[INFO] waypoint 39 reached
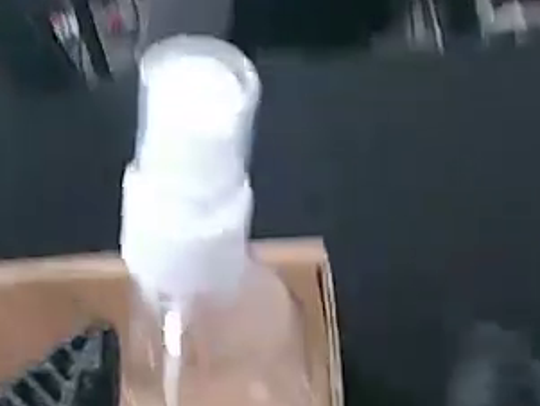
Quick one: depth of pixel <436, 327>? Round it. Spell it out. ten inches
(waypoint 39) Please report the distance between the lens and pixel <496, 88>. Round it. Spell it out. fourteen inches
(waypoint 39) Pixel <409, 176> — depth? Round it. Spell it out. twelve inches
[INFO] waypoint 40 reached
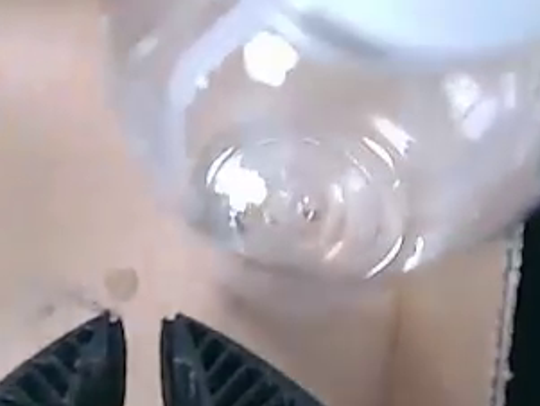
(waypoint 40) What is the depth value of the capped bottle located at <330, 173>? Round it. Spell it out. six inches
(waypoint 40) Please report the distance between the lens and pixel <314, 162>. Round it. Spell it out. six inches
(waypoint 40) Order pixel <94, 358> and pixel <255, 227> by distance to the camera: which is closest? pixel <94, 358>
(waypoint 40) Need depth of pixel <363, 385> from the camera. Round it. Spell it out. six inches
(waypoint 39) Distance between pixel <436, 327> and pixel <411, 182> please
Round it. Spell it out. three inches
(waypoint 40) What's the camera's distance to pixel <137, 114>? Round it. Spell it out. six inches
